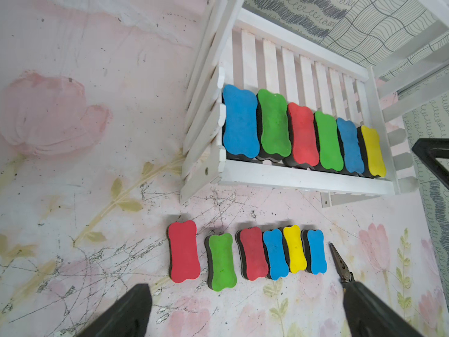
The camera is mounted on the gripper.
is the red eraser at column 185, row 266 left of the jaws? Yep
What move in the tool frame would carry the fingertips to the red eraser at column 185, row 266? Left 81 mm, down 127 mm, forward 127 mm
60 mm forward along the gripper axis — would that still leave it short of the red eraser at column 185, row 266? Yep
